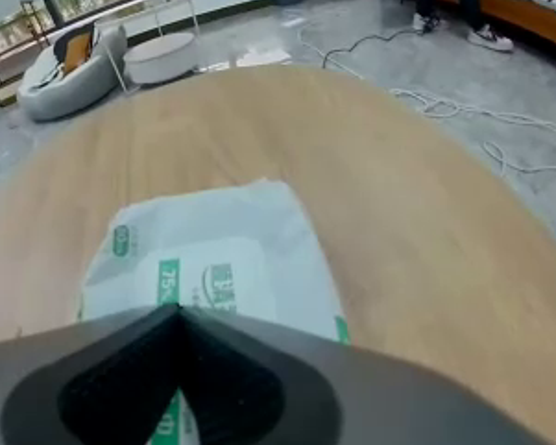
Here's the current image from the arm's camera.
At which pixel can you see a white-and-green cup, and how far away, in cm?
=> not in view
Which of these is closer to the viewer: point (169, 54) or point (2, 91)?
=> point (169, 54)
